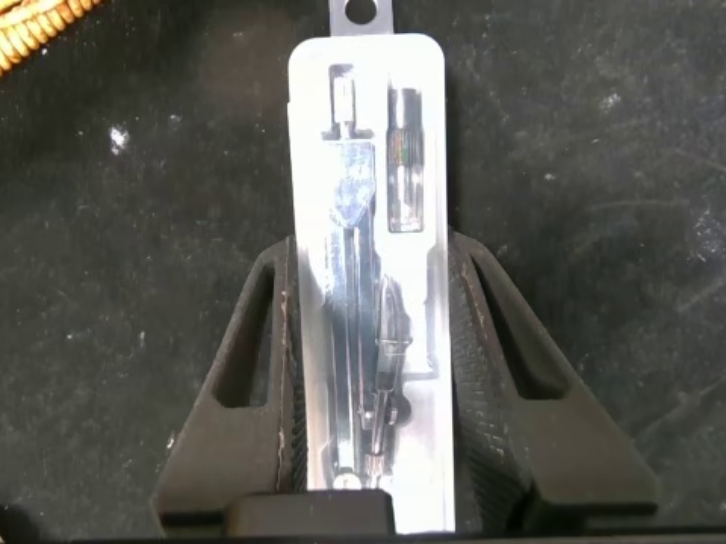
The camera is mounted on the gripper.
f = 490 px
Q: How much distance separates the camera from pixel 139,503?
A: 123 mm
Q: What's the camera's distance to pixel 152,139?
A: 117 mm
Q: what is distance of pixel 440,417 to the camera
A: 120 mm
